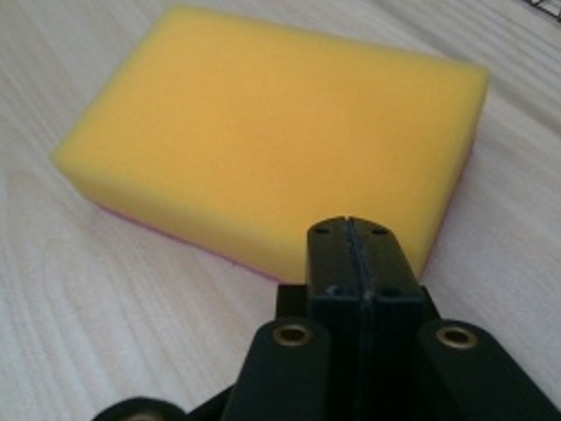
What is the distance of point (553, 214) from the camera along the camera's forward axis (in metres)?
0.136

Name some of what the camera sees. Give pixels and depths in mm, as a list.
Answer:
- sponge [272,143]: 132 mm

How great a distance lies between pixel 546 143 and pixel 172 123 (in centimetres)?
11.4

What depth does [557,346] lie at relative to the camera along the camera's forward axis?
119mm

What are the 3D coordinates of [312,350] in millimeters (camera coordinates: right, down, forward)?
(5, 19, 66)

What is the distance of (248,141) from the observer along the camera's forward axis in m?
0.135

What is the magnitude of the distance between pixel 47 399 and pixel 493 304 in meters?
0.127

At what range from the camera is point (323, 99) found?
0.405 ft

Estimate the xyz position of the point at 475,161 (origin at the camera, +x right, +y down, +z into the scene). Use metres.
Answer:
(0.061, -0.015, 0.149)

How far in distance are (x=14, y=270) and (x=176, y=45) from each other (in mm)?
91

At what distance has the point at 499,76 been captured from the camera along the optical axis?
163mm

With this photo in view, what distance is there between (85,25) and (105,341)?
14.6cm

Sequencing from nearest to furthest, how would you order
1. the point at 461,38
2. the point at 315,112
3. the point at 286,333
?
the point at 286,333
the point at 315,112
the point at 461,38

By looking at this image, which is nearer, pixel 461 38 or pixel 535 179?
pixel 535 179

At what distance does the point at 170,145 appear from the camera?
0.138m

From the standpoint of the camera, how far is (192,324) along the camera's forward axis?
14.1 centimetres

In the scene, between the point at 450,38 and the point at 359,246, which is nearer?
the point at 359,246

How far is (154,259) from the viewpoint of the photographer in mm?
154
